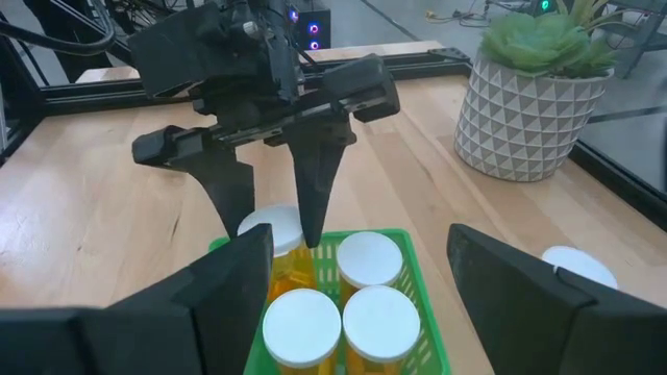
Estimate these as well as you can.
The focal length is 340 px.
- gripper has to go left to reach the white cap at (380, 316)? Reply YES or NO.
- NO
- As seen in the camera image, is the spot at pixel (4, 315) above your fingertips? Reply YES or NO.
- NO.
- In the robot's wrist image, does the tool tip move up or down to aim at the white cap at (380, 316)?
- It's down.
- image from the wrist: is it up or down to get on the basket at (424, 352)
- Direction: down.
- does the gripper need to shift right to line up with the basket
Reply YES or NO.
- YES
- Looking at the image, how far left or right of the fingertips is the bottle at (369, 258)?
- 0.015 metres to the right to line up with the bottle at (369, 258).
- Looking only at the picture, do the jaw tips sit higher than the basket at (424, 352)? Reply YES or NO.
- YES.
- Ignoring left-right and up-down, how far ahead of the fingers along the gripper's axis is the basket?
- Close to 0.056 metres.
